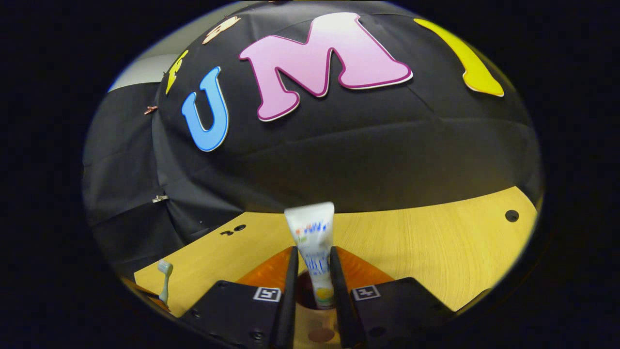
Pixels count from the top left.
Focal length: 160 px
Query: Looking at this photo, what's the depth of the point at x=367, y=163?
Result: approx. 316 millimeters
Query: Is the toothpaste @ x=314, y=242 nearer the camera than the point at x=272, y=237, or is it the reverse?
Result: the toothpaste @ x=314, y=242
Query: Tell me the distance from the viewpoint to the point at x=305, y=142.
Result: approx. 343 millimeters
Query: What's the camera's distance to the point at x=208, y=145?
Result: approx. 460 millimeters
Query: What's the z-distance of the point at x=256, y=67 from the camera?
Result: approx. 275 millimeters
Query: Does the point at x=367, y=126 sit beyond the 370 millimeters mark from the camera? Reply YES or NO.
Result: NO
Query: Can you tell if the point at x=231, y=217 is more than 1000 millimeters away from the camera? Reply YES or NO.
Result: NO
